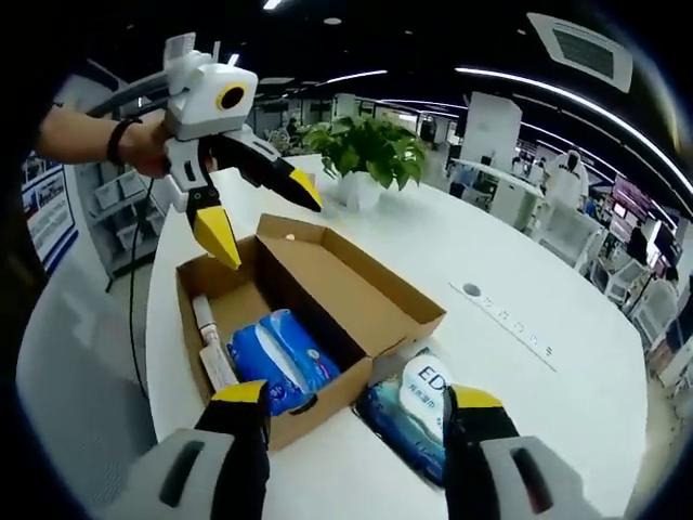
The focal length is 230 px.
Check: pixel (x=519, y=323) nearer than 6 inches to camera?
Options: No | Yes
No

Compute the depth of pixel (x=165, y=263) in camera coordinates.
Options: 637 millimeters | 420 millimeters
420 millimeters

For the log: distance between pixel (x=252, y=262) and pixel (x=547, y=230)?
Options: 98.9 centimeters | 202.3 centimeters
202.3 centimeters

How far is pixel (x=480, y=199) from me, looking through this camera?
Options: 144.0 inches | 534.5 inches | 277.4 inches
144.0 inches

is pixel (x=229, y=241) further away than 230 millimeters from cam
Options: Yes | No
No

